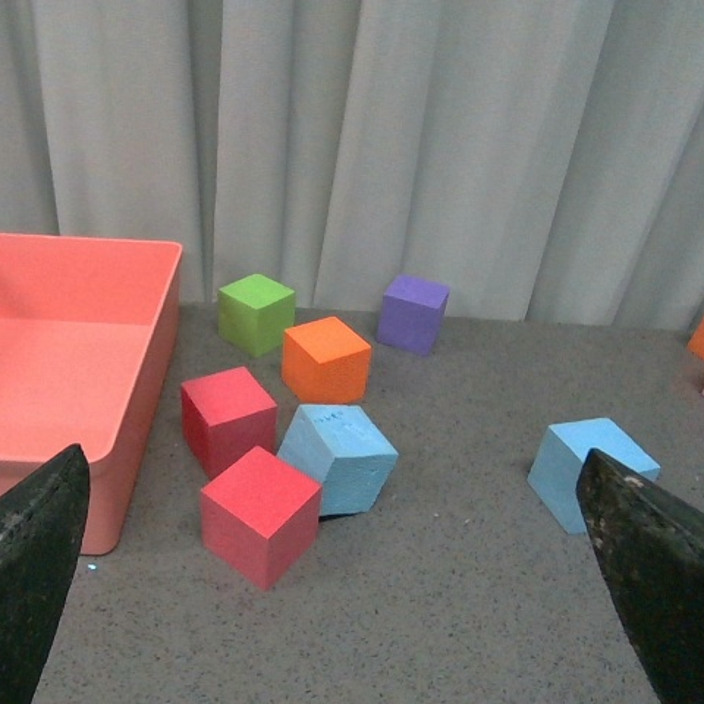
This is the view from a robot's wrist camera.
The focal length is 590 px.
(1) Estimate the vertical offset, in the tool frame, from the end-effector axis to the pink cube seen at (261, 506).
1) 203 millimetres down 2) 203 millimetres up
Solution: 1
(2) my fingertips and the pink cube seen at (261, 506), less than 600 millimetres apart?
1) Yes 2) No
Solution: 1
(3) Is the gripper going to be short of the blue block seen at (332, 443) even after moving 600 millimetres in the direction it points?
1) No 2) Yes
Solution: 1
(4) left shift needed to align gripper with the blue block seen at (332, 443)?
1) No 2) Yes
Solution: 1
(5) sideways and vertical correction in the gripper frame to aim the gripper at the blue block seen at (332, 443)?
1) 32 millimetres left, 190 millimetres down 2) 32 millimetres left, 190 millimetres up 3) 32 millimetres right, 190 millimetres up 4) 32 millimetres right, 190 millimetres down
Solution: 4
